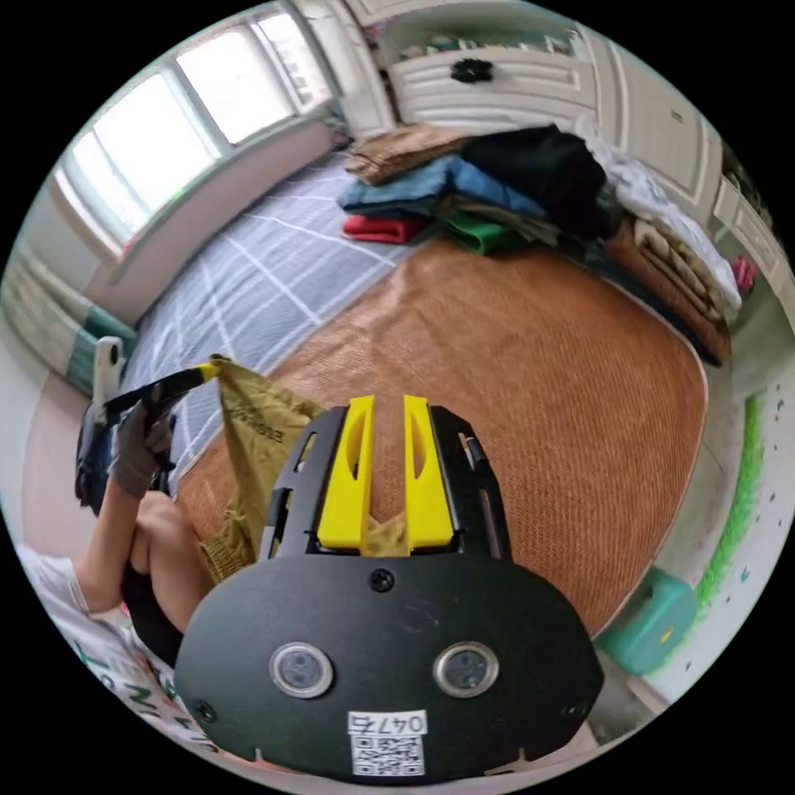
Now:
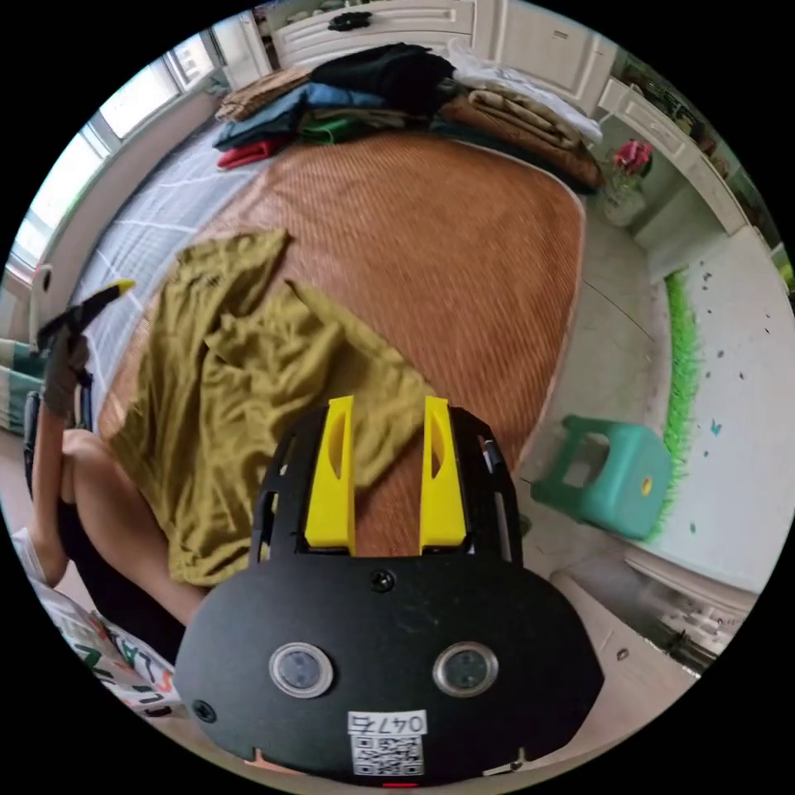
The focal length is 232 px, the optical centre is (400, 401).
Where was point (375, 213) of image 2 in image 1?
[535, 403]
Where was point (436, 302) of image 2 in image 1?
[569, 542]
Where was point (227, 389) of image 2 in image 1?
hidden
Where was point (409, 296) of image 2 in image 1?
[549, 531]
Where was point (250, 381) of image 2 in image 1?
hidden
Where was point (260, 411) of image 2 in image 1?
hidden
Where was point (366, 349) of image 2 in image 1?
hidden
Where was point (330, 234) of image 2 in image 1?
[485, 422]
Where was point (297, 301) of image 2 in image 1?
hidden
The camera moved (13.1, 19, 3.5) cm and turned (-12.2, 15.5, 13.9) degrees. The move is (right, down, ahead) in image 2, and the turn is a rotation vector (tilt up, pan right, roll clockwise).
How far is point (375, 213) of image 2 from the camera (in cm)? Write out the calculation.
Match in image 1: (535, 403)
Lens distortion: too large to triangulate
Depth by eye ≈ 28.8 cm
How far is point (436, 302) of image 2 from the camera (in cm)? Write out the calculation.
Match in image 1: (569, 542)
Lens distortion: too large to triangulate
Depth by eye ≈ 25.9 cm
